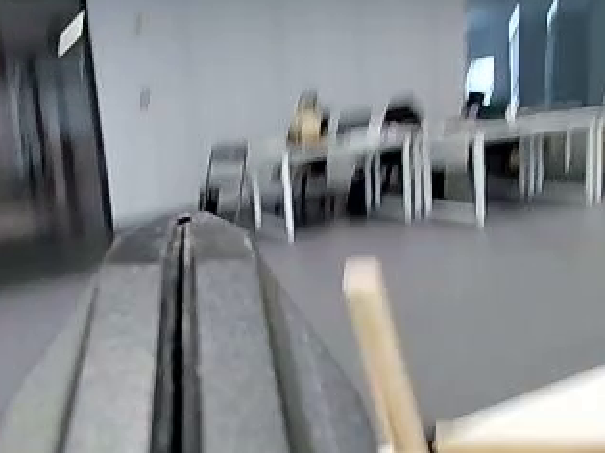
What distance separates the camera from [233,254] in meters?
0.076

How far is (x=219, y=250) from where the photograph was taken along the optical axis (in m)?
0.076

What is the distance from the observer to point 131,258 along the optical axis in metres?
0.074

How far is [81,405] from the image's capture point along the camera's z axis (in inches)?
2.29

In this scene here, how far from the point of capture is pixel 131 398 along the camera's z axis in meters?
0.059

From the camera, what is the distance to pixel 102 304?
0.220 feet

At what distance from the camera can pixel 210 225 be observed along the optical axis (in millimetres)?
81

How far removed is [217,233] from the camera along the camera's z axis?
80 millimetres

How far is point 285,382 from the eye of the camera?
0.206 feet
